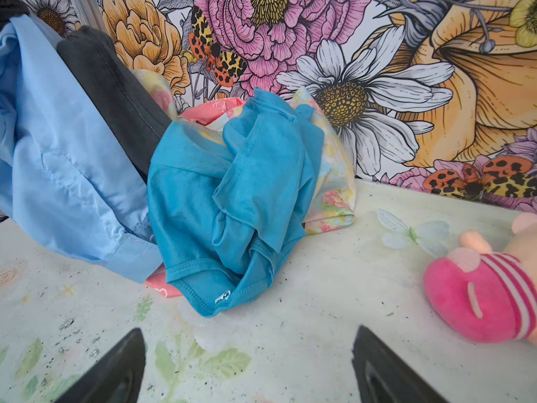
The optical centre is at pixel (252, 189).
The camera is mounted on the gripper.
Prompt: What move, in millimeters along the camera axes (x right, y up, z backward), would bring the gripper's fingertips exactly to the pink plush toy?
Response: 262, -29, -133

